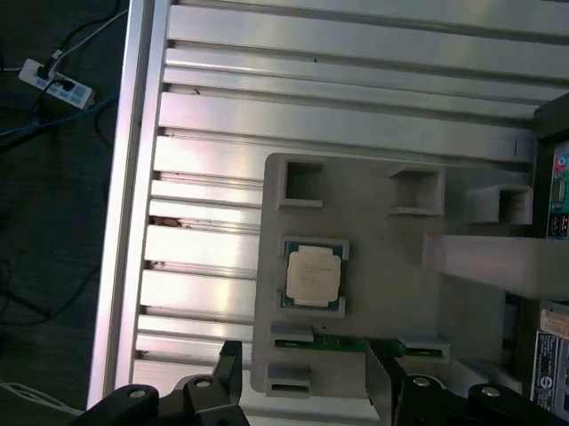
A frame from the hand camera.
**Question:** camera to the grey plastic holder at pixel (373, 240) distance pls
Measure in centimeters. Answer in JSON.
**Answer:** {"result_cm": 30.3}

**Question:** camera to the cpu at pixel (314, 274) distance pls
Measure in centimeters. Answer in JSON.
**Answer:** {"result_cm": 28.8}

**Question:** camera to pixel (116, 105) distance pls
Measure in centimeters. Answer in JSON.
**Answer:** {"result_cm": 112.0}

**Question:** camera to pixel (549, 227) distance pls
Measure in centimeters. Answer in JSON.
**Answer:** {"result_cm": 29.0}

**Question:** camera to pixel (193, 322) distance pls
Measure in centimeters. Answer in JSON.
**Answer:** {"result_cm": 30.8}

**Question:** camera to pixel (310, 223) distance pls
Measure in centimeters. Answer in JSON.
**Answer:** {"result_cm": 30.3}

